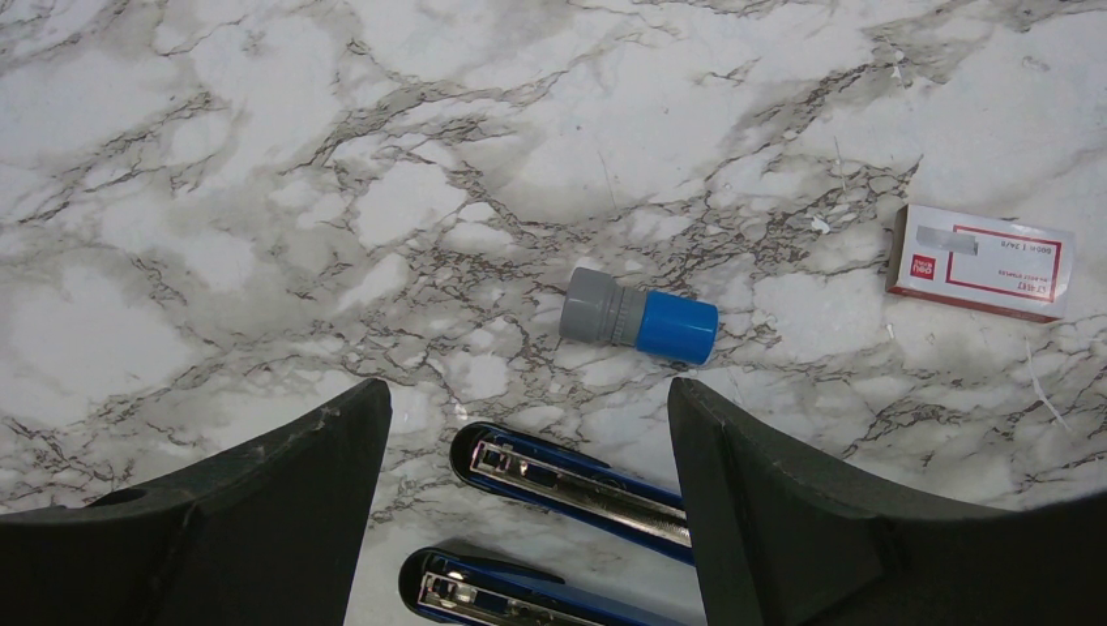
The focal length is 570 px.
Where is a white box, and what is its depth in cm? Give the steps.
Pixel: (970, 261)
Opposite edges: (972, 308), (988, 218)
Size in pixels = √((988 − 972)² + (308 − 218)²) = 91 px
Physical size ≈ 4.0 cm
Depth = focal length × physical size ÷ size in pixels = 570 × 4.0 ÷ 91 = 25.1 cm
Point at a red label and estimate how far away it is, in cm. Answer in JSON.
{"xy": [924, 264], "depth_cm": 24.4}
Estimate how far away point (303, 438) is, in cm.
9.9
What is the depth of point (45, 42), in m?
0.326
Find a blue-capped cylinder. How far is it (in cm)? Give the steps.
Pixel: (658, 322)
Opposite edges: (566, 300), (714, 337)
Size in pixels = √((714 − 566)² + (337 − 300)²) = 153 px
Physical size ≈ 6.4 cm
Depth = focal length × physical size ÷ size in pixels = 570 × 6.4 ÷ 153 = 23.8 cm
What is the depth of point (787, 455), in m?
0.092
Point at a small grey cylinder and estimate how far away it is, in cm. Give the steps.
Pixel: (605, 307)
Opposite edges: (566, 300), (641, 319)
Size in pixels = √((641 − 566)² + (319 − 300)²) = 77 px
Physical size ≈ 3.2 cm
Depth = focal length × physical size ÷ size in pixels = 570 × 3.2 ÷ 77 = 23.7 cm
